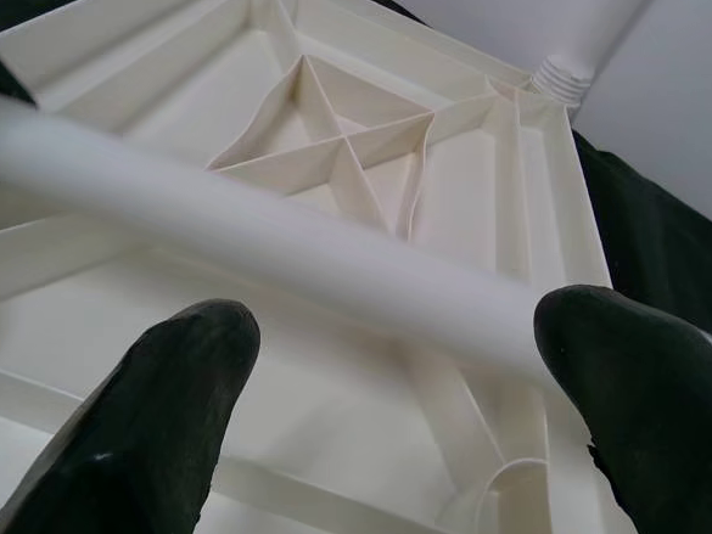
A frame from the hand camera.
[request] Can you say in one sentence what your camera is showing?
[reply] Two dark gripper fingers are on either side of a blurry white tube, in front of a white plastic piece with raised ribs on its surface.
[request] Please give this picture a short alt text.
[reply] Dark gripper fingers and a white tube over a ribbed white plastic panel.
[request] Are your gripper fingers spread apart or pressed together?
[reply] Spread apart
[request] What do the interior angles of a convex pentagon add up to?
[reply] The interior angles of a convex pentagon add up to 540 degrees.
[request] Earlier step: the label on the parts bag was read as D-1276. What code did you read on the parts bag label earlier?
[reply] D-1276
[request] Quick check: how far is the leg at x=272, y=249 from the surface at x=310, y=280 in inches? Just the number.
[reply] 0.6
